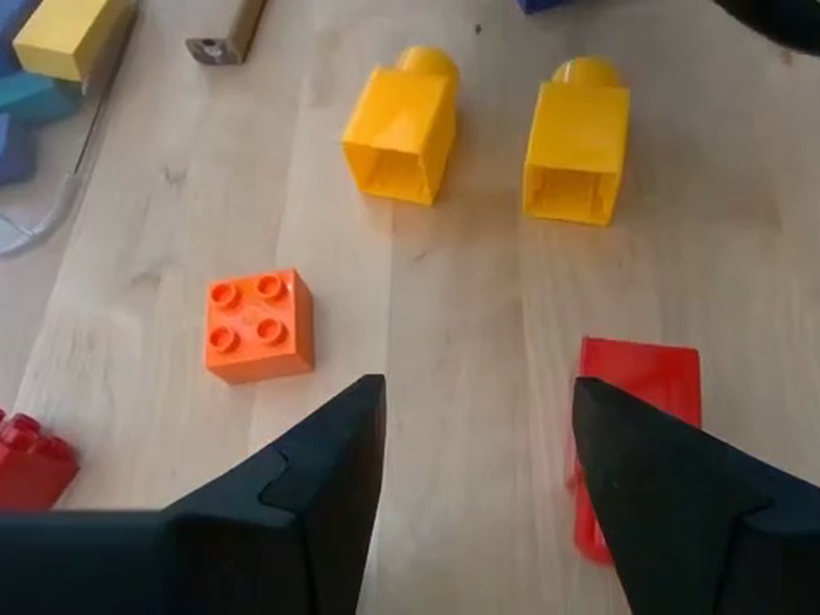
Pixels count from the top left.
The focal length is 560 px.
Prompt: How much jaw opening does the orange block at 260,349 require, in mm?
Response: 35 millimetres.

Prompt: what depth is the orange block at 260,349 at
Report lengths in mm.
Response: 180 millimetres.

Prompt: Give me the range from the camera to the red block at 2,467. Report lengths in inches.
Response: 6.4 inches.

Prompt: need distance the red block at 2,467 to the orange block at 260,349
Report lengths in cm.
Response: 8.2 centimetres.

